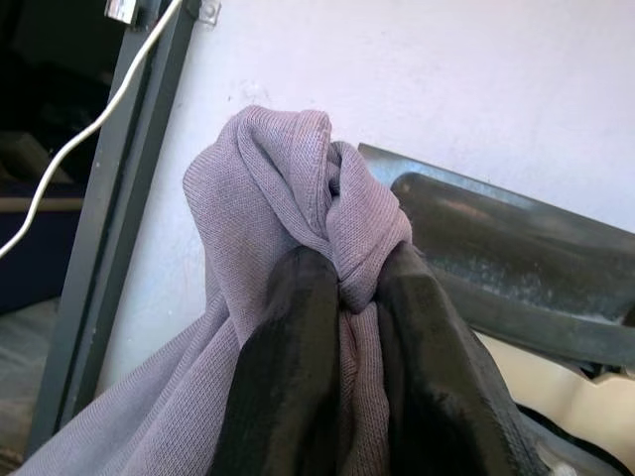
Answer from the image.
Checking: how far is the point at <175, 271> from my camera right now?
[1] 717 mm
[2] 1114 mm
[1]
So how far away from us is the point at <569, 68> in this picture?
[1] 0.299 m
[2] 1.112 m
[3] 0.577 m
[3]
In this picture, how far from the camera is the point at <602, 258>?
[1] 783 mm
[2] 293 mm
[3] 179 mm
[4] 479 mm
[4]
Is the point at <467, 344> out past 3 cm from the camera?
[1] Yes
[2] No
[1]
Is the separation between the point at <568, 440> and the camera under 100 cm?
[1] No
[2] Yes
[2]
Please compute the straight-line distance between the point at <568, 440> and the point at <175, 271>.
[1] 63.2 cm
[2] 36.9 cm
[1]
